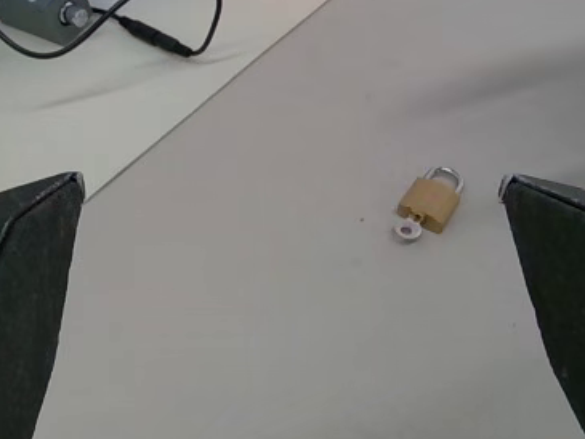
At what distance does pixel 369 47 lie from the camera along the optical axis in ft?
1.408

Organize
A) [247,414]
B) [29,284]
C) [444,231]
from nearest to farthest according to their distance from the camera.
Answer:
[29,284] → [247,414] → [444,231]

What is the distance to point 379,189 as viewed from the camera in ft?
1.103

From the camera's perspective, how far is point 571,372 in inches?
3.58

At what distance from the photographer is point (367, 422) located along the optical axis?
0.253 m

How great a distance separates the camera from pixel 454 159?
0.353 m

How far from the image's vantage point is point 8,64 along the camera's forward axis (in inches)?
15.98

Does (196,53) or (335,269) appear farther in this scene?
(196,53)

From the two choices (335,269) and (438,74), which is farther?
(438,74)

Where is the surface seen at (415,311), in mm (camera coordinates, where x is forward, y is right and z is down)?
(287, 53, 40)

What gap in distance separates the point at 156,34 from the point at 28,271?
0.370 metres

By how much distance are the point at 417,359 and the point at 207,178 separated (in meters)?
0.142

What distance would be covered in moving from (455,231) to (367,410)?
0.347 feet

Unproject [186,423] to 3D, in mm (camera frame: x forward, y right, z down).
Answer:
(247, -41, 78)

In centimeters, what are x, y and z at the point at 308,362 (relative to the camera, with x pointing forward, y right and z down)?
(26.8, 0.6, 5.8)

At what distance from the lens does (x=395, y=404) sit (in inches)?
10.14

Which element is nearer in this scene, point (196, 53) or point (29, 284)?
point (29, 284)

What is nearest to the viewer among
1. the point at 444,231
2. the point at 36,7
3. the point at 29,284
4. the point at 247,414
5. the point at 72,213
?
the point at 29,284

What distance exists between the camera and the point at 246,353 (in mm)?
269

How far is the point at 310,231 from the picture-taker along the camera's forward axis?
316mm

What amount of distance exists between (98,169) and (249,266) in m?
0.107

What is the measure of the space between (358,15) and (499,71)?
11.0 cm

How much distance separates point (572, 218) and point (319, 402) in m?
0.188
